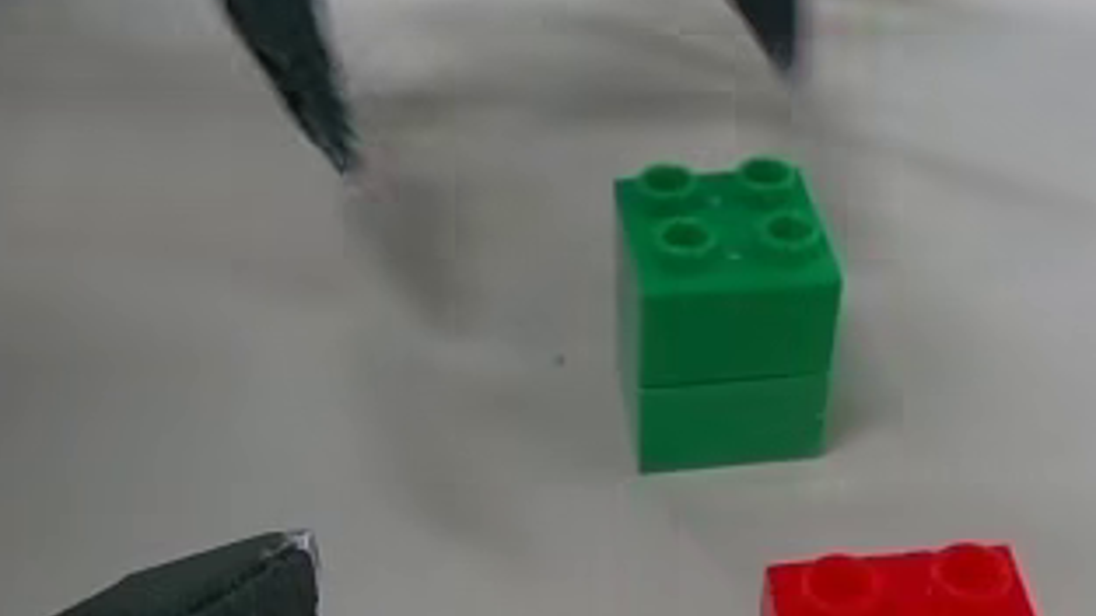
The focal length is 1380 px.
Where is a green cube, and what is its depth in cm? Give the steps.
Pixel: (730, 278)
Endpoints: (622, 279), (838, 264)
Apparent size = √((838 − 622)² + (279 − 264)²) = 217 px
Real size ≈ 3.2 cm
Distance from the camera = focal length × real size ÷ apparent size = 1380 × 3.2 ÷ 217 = 20.4 cm
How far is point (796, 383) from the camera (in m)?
0.214
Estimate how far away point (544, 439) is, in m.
0.229
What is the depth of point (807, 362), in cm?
21.0
